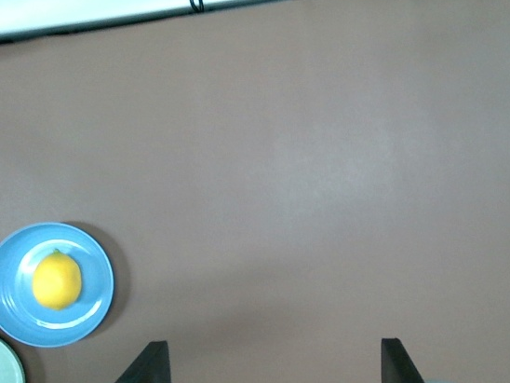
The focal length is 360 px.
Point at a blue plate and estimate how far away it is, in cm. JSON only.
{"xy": [94, 309], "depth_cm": 58.5}
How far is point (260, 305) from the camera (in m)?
0.605
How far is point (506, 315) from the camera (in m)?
0.623
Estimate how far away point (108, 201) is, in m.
0.596
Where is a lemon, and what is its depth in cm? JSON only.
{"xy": [56, 280], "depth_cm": 53.9}
